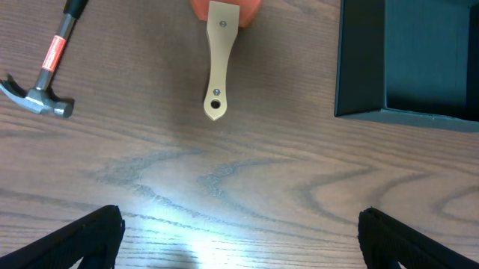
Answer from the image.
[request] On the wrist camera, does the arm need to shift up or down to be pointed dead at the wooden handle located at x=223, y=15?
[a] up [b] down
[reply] a
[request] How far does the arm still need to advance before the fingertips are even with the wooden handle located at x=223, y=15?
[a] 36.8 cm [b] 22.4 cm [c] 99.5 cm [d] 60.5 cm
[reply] b
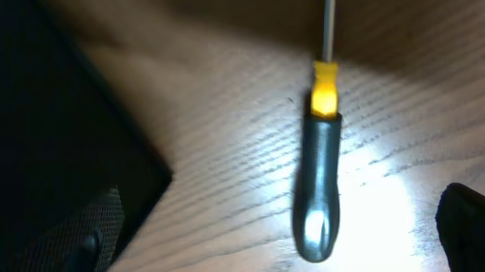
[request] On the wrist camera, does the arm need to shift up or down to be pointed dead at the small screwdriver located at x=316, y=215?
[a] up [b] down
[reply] b
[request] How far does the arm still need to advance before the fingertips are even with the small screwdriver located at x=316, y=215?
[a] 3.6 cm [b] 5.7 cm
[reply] a
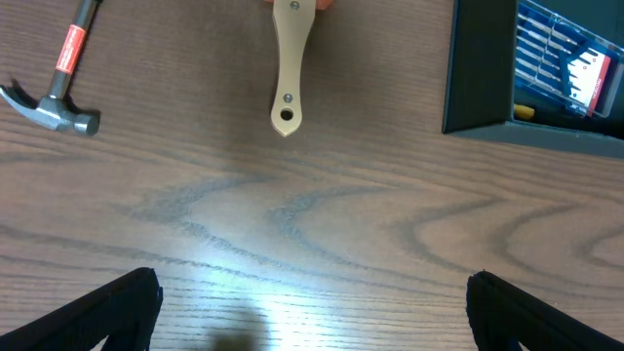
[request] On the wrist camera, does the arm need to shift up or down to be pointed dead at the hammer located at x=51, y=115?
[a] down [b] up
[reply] b
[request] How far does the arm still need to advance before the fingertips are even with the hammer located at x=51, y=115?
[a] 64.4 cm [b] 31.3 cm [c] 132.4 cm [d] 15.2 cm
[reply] d
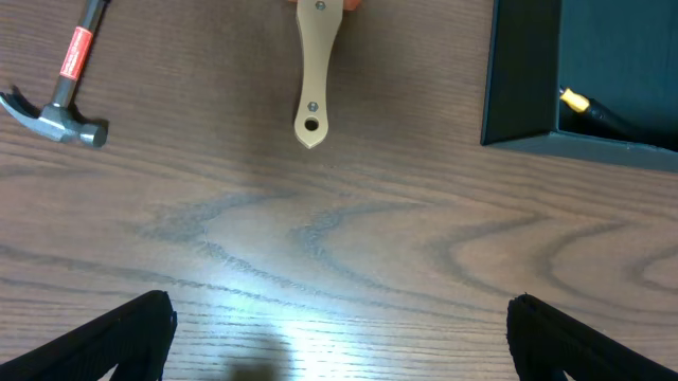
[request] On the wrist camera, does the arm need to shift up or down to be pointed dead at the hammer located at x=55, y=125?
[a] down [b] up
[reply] b
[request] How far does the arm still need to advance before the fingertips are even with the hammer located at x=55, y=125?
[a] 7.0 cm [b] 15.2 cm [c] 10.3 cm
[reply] b
